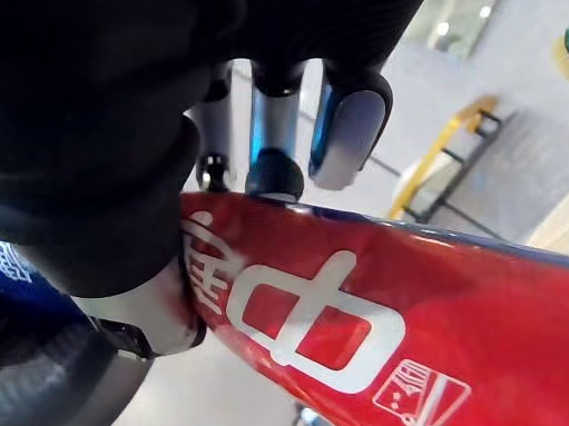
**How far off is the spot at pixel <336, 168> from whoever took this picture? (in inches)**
Approximately 4.9 inches.

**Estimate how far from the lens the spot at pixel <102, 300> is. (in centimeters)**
Estimated at 7.5 centimeters.

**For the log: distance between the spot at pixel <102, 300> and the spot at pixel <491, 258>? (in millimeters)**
It comes to 86 millimeters.

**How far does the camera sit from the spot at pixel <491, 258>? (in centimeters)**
Roughly 7.2 centimeters.

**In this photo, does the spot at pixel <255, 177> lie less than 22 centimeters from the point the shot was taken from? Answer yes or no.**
Yes

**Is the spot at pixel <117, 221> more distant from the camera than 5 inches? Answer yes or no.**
No

